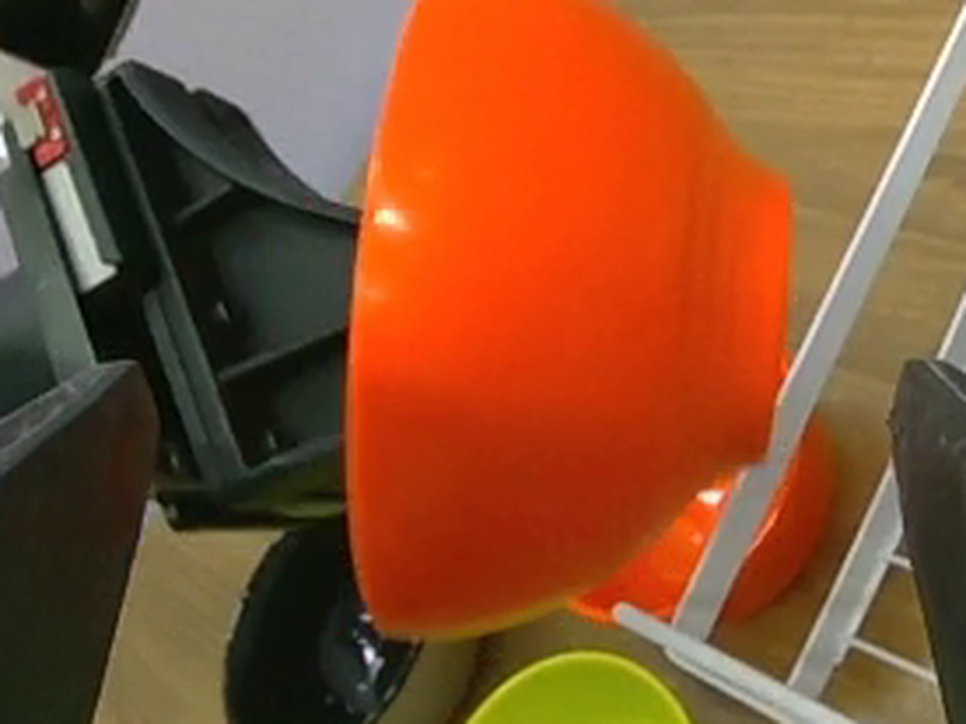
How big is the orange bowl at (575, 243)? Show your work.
True size: about 9.1 cm
Edge pixels: (542, 615), (597, 2)
Size in the image = sqrt((597 - 542)^2 + (615 - 2)^2) = 615 px
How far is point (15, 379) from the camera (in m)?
0.29
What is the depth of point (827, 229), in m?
0.54
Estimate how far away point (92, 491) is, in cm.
13.2
